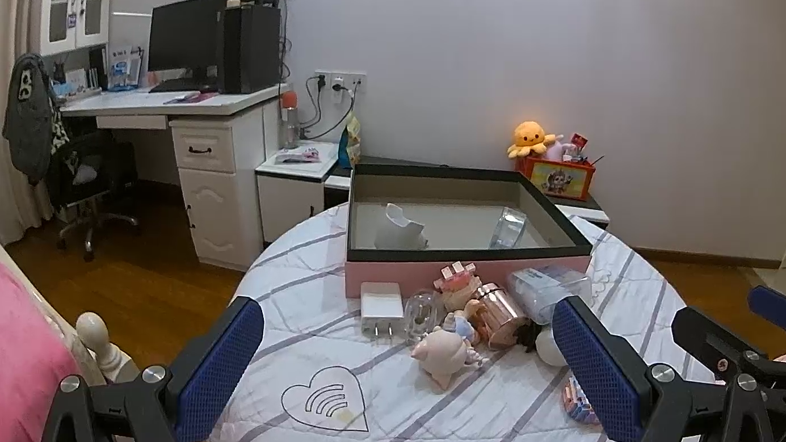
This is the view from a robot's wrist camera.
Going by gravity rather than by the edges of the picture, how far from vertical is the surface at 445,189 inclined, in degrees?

approximately 11°

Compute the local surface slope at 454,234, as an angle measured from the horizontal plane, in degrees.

approximately 1°

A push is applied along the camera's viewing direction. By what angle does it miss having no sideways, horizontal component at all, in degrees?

approximately 61°

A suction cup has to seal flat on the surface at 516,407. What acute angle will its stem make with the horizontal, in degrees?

approximately 90°

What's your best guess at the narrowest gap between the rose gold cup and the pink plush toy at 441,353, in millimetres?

approximately 20 millimeters

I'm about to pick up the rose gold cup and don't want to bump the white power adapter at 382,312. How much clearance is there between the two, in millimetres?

approximately 67 millimeters

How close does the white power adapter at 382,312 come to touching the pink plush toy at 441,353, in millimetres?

approximately 38 millimeters

